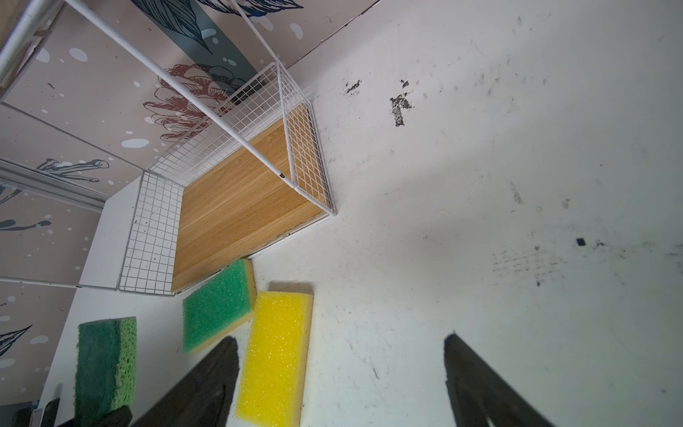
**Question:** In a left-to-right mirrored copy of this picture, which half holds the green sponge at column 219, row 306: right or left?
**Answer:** right

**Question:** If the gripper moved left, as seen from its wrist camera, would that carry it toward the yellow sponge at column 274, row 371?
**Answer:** yes

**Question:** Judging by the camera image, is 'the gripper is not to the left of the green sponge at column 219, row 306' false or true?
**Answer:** true

